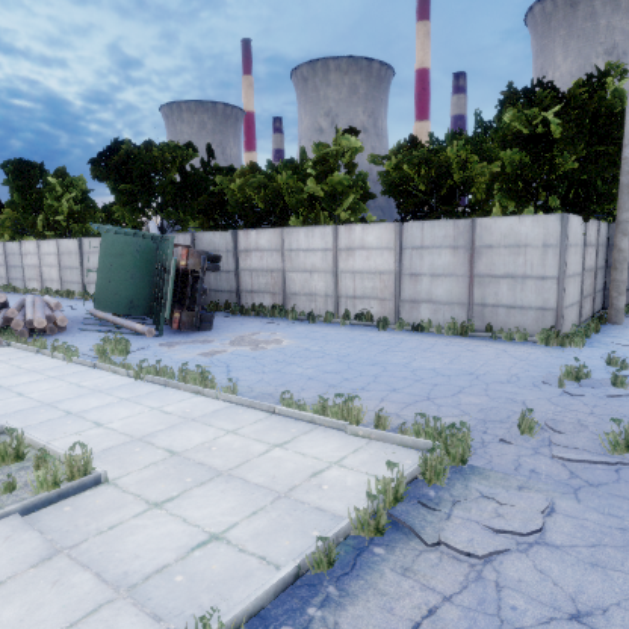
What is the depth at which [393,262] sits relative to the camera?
695 inches

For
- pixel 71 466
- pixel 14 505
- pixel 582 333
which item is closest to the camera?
pixel 14 505

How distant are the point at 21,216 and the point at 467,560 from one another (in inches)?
1811

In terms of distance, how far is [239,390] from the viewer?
32.3 ft

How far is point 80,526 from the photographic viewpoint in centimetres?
507

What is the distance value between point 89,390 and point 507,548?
8580 millimetres

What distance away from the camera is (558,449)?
21.7ft

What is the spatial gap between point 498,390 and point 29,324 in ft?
50.3

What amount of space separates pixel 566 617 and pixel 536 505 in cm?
159

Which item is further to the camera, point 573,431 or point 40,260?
point 40,260

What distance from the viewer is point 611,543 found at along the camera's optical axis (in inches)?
176

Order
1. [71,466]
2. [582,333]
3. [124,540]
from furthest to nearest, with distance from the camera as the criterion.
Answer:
[582,333] → [71,466] → [124,540]

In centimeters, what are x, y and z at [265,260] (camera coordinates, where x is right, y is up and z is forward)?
(-215, 236, 2161)

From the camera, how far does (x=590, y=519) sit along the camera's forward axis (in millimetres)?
4894

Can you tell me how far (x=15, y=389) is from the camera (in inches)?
407

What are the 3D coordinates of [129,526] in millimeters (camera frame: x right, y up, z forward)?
(-1909, -2203, 5037)

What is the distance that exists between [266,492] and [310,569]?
158 centimetres

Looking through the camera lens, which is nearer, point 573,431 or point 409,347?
point 573,431

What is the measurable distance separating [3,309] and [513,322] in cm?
1936

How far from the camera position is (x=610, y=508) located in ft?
16.7

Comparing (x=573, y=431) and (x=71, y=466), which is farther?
(x=573, y=431)

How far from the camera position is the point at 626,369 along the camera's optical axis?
10601mm

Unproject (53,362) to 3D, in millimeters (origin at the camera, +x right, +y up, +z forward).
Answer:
(-6800, -1258, 12867)
